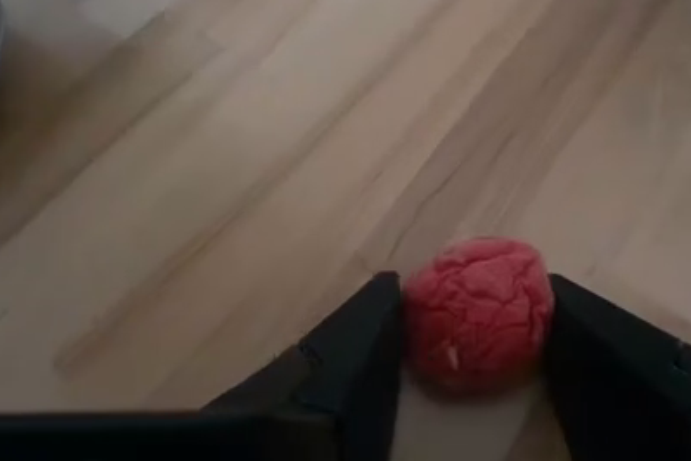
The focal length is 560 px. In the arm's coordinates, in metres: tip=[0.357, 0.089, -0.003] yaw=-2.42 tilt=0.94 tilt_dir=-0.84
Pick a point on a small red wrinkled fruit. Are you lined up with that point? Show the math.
Small red wrinkled fruit: pixel (478, 314)
Where the gripper would land, going straight down: (469, 304)
Error right in the image ≈ 0.000 m
Error up in the image ≈ -0.007 m
Image right, in the arm's axes = (cos(yaw), sin(yaw)) = (cos(-2.42), sin(-2.42)) = (-0.751, -0.661)
Image up, in the arm's axes = (-sin(yaw), cos(yaw)) = (0.661, -0.751)
Move = error right * image right + error up * image up = 0.000 * (-0.751, -0.661) + (-0.007) * (0.661, -0.751) = (-0.005, 0.005) m
Goal = tip + move = (0.357, 0.089) + (-0.005, 0.005) = (0.352, 0.094) m
Distance to move = sqrt((-0.005)^2 + 0.005^2) = 0.007 m
Lined up (within 0.02 m)? 0.007 < 0.02, so yes
